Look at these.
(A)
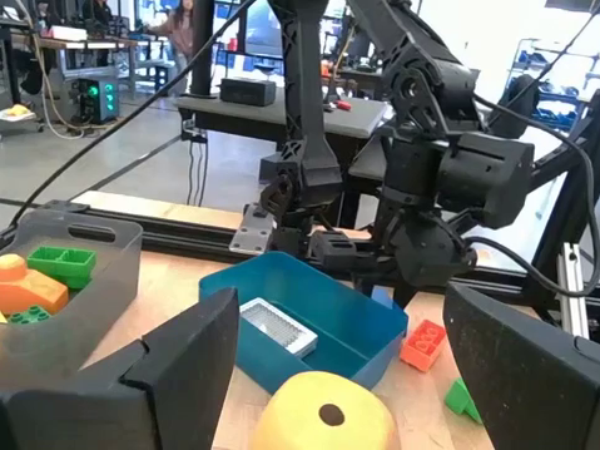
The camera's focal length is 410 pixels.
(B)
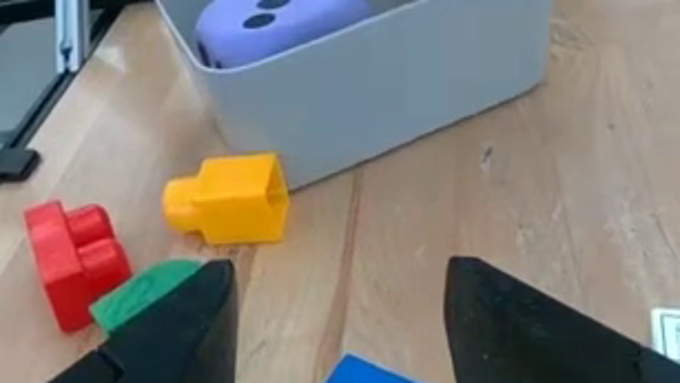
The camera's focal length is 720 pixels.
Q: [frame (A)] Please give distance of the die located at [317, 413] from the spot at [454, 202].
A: 0.214 metres
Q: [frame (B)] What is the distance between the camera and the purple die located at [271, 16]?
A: 0.346 metres
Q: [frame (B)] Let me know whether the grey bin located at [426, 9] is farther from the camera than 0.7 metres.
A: no
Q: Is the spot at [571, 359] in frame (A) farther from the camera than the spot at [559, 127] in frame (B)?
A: no
